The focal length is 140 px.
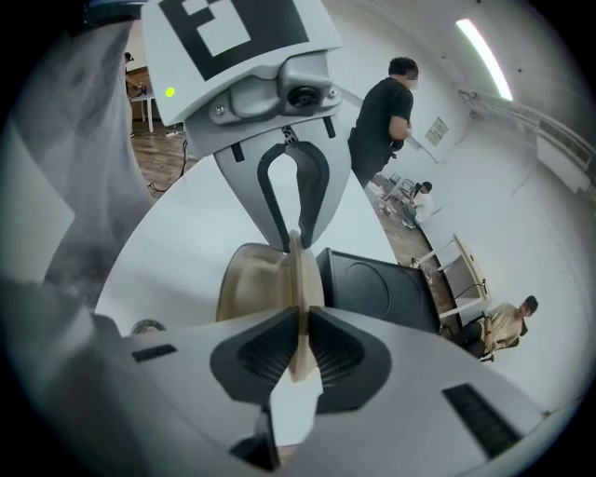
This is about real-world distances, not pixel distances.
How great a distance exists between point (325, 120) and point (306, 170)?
4.7 centimetres

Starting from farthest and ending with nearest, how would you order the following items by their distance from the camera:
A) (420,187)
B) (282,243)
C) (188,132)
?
1. (420,187)
2. (282,243)
3. (188,132)

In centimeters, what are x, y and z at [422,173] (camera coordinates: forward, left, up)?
(246.9, -272.1, 138.9)

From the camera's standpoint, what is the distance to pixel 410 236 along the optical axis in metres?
2.234

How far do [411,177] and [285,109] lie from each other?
376.4cm

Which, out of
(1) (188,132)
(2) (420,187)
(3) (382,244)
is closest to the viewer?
(1) (188,132)

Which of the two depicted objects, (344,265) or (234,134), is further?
(344,265)

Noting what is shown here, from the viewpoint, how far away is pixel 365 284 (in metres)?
0.177

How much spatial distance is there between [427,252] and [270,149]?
3.236m

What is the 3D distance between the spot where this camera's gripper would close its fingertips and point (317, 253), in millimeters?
175

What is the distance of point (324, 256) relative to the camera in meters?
0.177

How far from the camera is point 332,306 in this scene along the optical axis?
13.5 centimetres

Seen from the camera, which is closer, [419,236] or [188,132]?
[188,132]

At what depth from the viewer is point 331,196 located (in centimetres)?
11.3

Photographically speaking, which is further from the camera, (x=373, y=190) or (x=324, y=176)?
(x=373, y=190)

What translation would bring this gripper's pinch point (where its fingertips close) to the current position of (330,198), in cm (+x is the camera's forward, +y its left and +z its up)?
(0.7, -3.0, 8.3)

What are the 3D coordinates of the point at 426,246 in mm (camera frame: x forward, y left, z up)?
(2303, -2500, -231)

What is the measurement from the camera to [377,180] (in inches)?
105.64

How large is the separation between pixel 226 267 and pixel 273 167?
1.187ft

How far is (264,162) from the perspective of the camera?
0.092 m

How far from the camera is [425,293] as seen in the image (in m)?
0.212

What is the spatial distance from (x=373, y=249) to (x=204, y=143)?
0.389 m

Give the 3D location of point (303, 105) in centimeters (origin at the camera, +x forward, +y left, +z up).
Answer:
(6.9, -0.1, 8.0)

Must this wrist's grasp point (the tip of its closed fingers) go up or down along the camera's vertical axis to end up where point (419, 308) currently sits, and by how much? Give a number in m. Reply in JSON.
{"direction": "down", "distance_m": 0.075}

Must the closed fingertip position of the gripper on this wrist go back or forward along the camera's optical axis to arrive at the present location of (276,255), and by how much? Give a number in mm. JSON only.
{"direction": "forward", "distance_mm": 96}

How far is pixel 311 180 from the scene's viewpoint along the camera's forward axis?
12.0 centimetres

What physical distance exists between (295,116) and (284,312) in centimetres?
13.6
